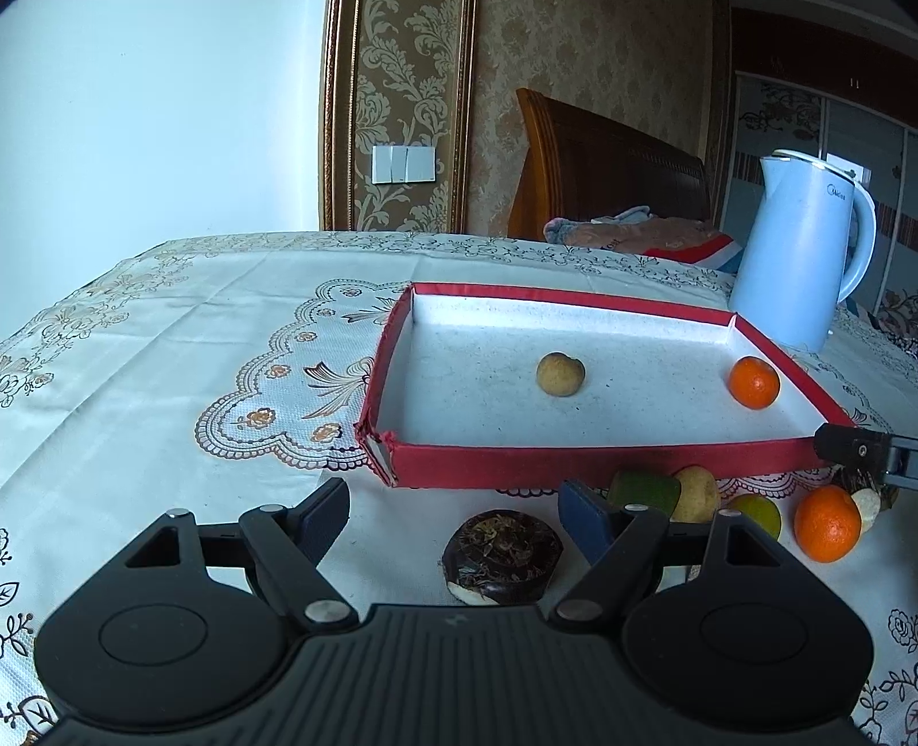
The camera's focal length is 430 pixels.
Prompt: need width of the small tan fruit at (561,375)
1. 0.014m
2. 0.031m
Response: 2

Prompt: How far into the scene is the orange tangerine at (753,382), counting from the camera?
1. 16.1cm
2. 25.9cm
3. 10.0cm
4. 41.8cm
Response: 2

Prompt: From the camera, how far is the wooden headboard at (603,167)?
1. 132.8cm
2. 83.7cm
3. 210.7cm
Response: 1

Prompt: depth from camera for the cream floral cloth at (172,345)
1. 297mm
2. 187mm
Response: 1

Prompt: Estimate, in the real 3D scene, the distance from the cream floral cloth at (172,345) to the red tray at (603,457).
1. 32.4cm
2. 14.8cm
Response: 1

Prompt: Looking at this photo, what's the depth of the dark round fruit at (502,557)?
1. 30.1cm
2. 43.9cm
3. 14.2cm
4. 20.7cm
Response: 3

